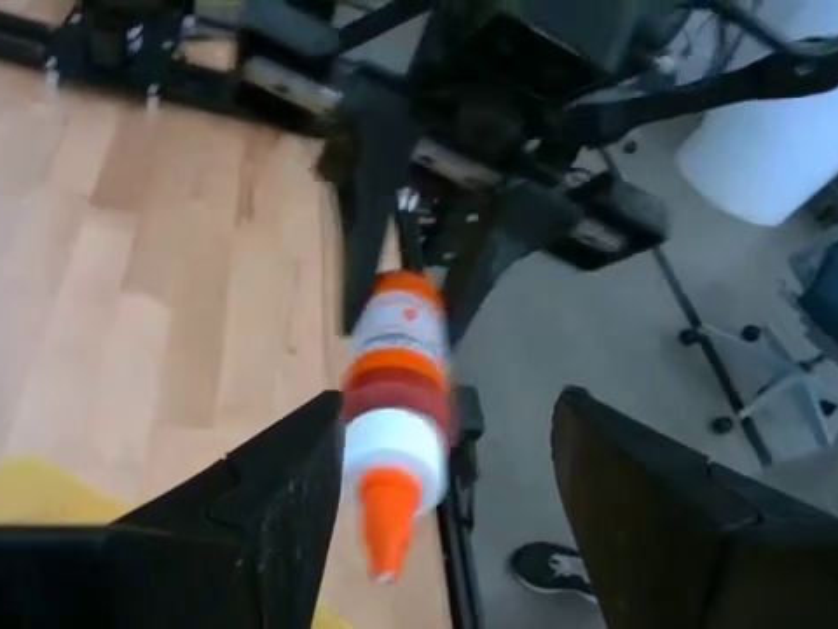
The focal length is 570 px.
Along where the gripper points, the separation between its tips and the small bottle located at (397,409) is 0.036 m.
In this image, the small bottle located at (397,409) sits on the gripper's left.
